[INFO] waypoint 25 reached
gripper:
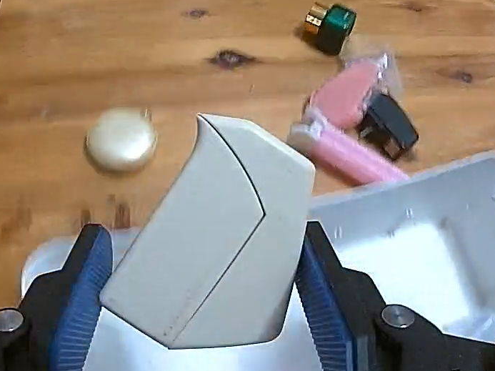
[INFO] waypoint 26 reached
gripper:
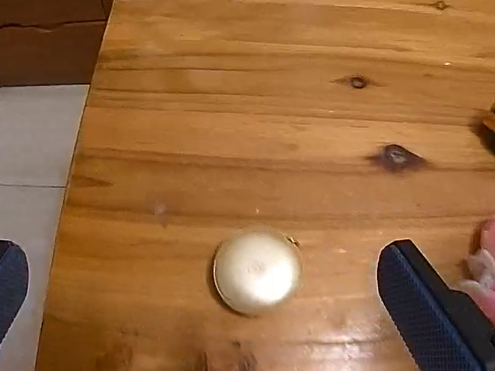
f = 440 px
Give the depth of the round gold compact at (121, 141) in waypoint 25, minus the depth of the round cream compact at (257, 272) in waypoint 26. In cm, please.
8.0 cm.

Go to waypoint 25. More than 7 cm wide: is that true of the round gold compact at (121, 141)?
No.

